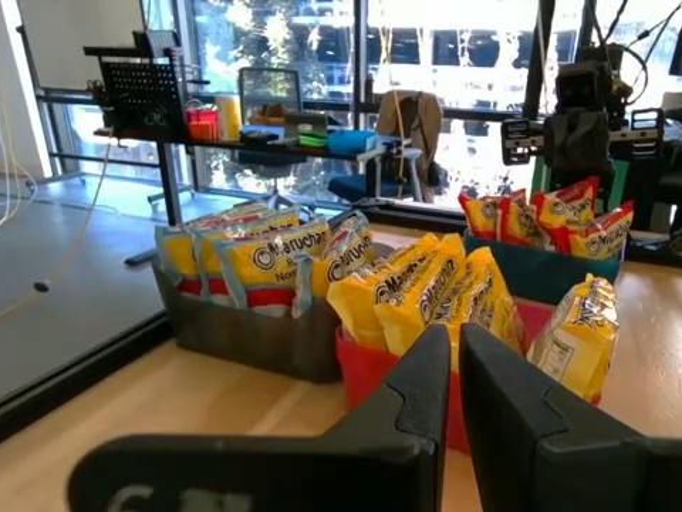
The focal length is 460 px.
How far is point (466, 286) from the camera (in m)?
0.356
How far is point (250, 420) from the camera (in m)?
0.343
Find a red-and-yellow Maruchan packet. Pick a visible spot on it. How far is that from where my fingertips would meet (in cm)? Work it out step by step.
Where the fingertips would meet: at (450, 341), depth ≈ 11.0 cm
Red-and-yellow Maruchan packet: at (256, 260), depth ≈ 38.6 cm
Ahead = object depth - fingertip depth = 38.6 - 11.0 = 27.6 cm
Right of the fingertips ≈ -13.7 cm
Down from the fingertips ≈ -1.9 cm
Distance = sqrt(ahead^2 + right^2 + down^2) = sqrt(27.6^2 + (-13.7)^2 + (-1.9)^2) = 30.9 cm
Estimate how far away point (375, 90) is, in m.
3.288
